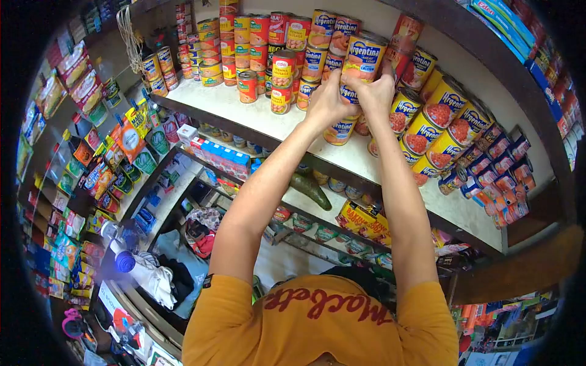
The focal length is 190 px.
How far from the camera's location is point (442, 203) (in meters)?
0.418

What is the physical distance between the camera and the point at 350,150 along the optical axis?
45.9 centimetres

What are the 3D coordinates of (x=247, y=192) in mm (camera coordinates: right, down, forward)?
(-87, 17, 281)

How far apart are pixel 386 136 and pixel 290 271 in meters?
1.195

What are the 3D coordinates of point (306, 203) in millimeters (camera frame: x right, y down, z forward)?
(9, 80, 701)

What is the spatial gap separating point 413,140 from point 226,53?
553 millimetres

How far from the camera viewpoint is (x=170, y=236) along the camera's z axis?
815 millimetres

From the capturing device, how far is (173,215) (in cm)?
92.5

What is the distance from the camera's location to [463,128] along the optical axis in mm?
254

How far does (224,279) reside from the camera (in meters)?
0.202

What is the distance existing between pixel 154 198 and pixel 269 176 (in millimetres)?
1001

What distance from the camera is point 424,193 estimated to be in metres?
0.425

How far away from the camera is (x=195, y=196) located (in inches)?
46.28

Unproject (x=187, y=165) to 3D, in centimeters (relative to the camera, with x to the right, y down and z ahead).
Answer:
(-72.4, -9.9, 100.0)

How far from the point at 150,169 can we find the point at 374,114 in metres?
0.849

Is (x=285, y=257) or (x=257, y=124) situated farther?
(x=285, y=257)

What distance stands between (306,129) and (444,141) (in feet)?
0.973

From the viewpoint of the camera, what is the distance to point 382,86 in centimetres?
26.1

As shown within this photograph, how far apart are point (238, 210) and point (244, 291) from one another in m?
0.121
